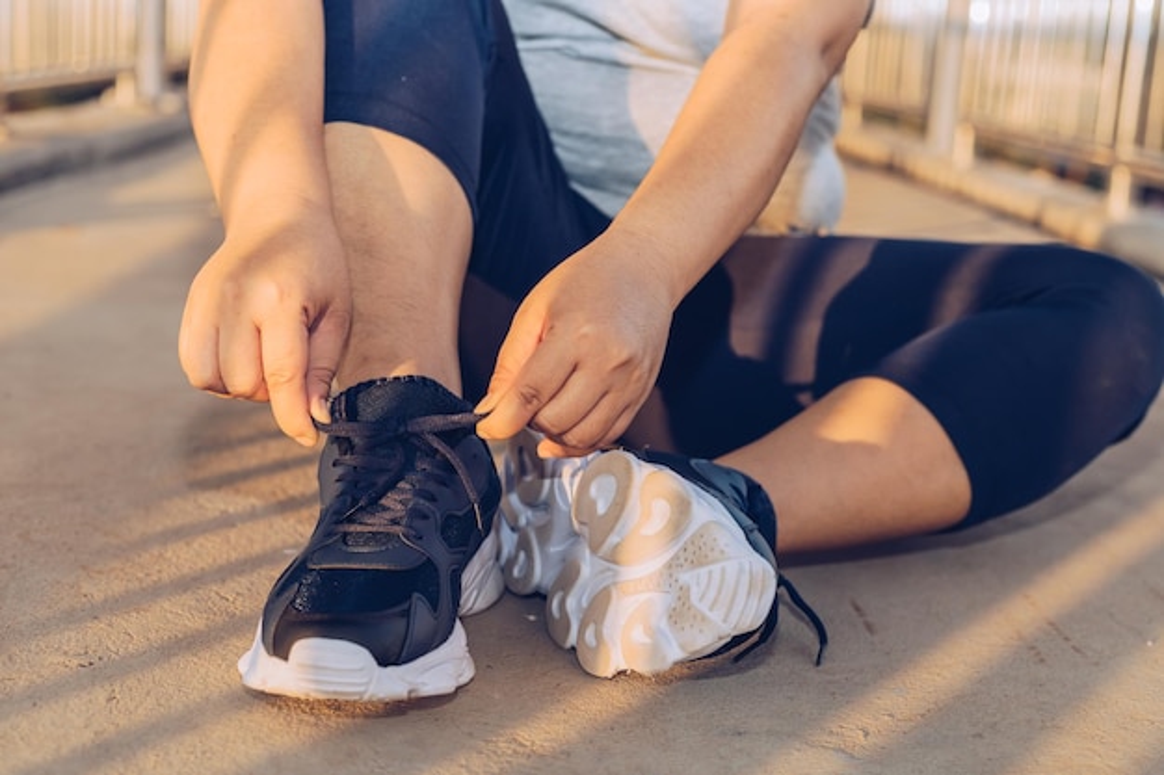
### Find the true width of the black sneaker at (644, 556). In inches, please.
4.6

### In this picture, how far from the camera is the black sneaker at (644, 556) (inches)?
46.8

